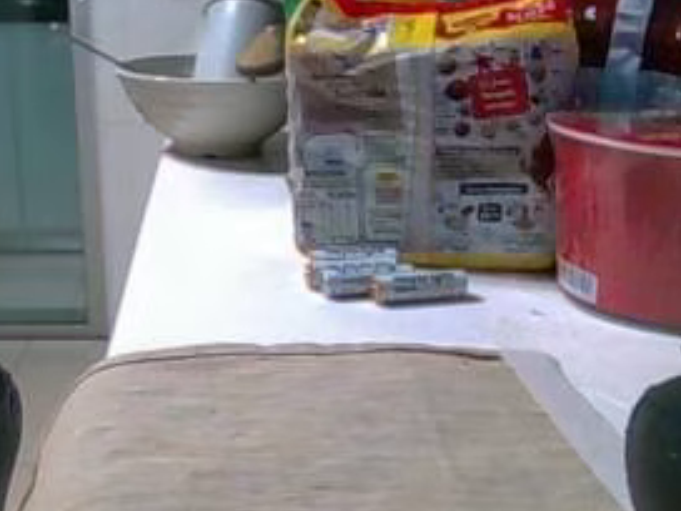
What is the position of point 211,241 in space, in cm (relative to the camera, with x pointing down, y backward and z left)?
(-0.7, -57.7, 7.4)

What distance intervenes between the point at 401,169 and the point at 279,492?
0.835 feet

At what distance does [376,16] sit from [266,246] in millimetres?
137

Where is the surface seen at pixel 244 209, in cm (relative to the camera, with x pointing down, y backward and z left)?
(-2.9, -64.5, 6.2)

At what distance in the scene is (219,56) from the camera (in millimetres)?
763

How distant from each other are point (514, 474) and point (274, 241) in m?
0.275

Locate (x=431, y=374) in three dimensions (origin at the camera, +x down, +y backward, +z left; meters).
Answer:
(0.048, -0.412, -0.036)

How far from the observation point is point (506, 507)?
319 millimetres

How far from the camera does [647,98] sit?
0.568 m

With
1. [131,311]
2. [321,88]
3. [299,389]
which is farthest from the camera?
[321,88]

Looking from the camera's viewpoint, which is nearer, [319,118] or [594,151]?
[594,151]

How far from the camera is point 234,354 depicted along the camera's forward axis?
0.422 m

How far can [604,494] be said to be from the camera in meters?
0.330

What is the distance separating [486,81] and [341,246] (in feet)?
0.373

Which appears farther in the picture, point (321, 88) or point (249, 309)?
point (321, 88)

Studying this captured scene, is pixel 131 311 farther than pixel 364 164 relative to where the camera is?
No

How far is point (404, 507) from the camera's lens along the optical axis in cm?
31.5

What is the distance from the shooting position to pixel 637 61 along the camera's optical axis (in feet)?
1.868

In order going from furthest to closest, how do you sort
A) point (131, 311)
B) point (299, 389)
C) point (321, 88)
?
point (321, 88) → point (131, 311) → point (299, 389)

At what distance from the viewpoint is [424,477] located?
0.333 m

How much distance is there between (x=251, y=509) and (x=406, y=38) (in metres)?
0.297

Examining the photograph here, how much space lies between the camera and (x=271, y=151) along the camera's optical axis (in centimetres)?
80.2

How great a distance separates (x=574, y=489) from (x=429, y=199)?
0.235m
